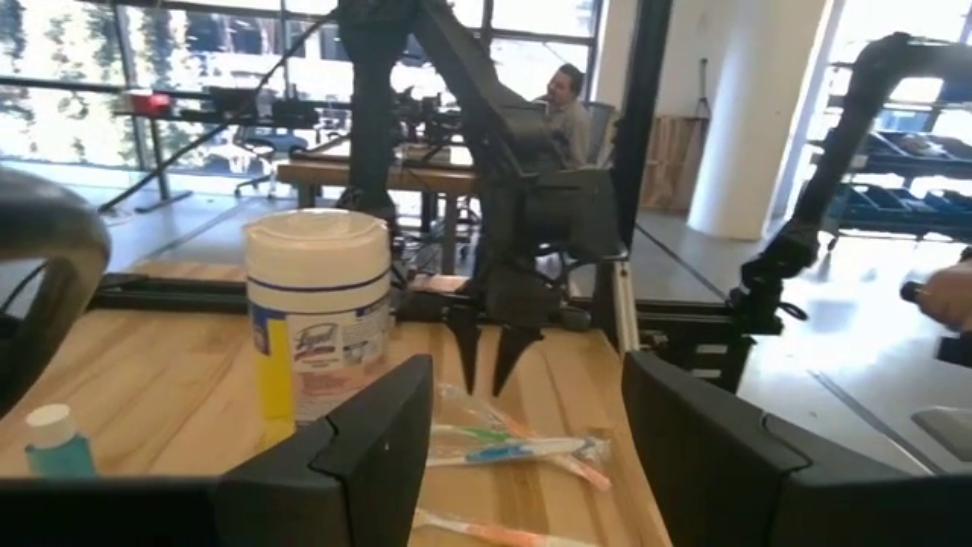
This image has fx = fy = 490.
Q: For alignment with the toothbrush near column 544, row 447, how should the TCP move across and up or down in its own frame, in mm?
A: To line the gripper up with the toothbrush near column 544, row 447 in its own frame, it should move 40mm right and 247mm down.
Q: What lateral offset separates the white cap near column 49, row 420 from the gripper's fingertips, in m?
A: Should be 0.308m left.
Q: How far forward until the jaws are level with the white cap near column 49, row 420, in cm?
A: The white cap near column 49, row 420: 17.9cm.
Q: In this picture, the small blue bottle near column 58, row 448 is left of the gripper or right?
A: Hmm, left.
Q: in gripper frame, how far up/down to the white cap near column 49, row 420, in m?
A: The up/down offset of the white cap near column 49, row 420 from the tool axis, in the gripper's frame, is 0.147m down.
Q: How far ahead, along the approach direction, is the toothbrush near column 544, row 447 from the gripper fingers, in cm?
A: That'd be 27.8cm.
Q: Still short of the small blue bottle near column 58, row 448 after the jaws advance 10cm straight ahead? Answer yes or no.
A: yes
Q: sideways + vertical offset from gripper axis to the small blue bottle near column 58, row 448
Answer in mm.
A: It's 308mm left and 170mm down in the gripper's frame.
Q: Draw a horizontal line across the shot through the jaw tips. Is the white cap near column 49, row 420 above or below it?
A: The white cap near column 49, row 420 appears below the jaw tips in the shot.
